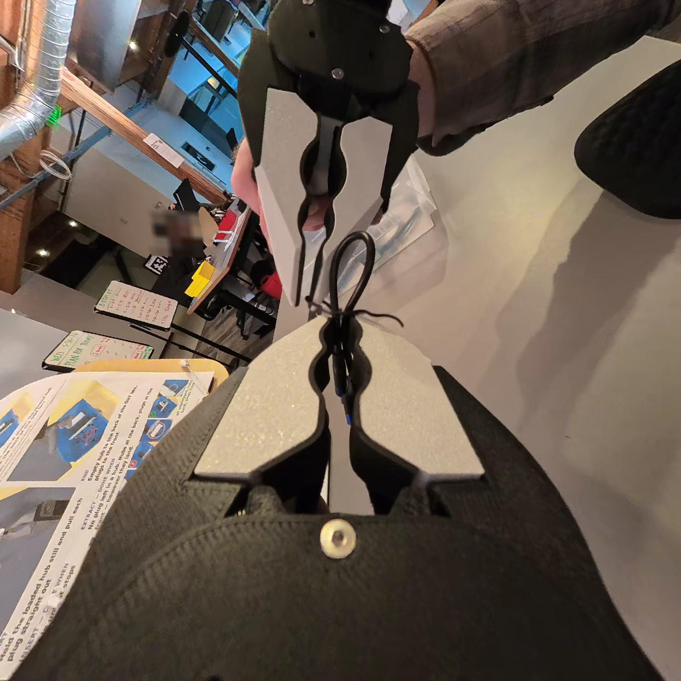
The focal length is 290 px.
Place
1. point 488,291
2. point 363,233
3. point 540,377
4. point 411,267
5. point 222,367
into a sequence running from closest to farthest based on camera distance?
point 363,233 < point 540,377 < point 488,291 < point 222,367 < point 411,267

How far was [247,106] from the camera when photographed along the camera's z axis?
0.432 ft

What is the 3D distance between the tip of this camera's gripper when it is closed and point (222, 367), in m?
0.316

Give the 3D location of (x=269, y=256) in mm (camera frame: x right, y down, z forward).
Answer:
(-948, -1117, 3789)

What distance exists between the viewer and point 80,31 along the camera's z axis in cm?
303.8

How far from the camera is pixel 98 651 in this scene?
0.038m

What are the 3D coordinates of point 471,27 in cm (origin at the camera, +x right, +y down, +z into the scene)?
(9.0, -21.3, 19.5)

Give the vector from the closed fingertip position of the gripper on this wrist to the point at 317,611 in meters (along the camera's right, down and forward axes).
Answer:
(-0.004, 0.050, -0.101)

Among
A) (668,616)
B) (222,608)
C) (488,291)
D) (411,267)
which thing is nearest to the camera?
(222,608)

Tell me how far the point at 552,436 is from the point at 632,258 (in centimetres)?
17.3

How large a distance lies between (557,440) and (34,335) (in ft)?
16.876

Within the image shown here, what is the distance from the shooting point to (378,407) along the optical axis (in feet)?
0.259

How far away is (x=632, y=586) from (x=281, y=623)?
25.7 centimetres

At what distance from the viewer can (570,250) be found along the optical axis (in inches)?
11.48

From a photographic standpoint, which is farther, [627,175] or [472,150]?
[472,150]

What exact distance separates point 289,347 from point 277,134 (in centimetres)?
10.4

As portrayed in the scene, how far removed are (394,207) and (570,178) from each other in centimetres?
21.2

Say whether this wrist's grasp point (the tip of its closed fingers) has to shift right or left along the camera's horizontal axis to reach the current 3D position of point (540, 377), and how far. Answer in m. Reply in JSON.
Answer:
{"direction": "right", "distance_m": 0.182}

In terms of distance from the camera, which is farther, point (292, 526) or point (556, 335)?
point (556, 335)

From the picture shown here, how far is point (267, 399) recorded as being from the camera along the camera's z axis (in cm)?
8.1

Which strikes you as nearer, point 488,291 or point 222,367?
point 488,291

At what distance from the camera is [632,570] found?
0.584 ft

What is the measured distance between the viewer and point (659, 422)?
0.646 ft

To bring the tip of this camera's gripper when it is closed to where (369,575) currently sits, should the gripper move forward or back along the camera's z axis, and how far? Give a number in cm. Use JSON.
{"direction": "back", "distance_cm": 9.8}

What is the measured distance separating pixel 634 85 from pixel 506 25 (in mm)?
261

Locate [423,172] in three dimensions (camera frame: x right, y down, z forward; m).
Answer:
(0.163, -0.330, 0.561)

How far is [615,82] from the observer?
0.338 m
